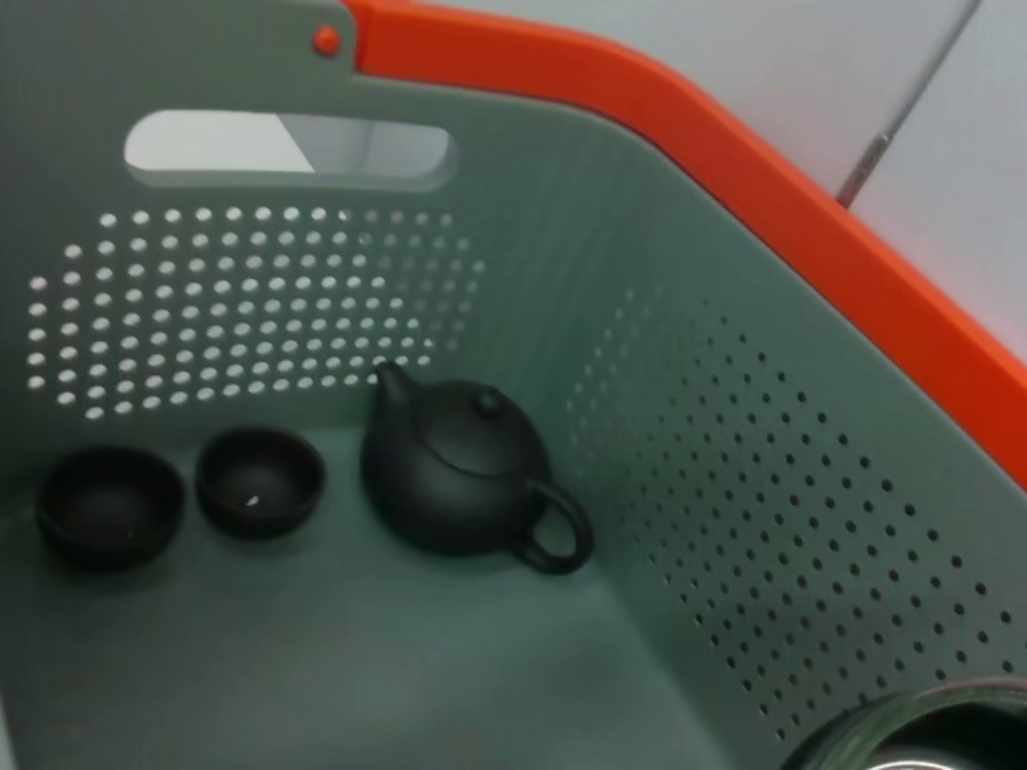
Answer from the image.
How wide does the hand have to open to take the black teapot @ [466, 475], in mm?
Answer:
85 mm
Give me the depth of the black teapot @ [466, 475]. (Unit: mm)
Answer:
385 mm
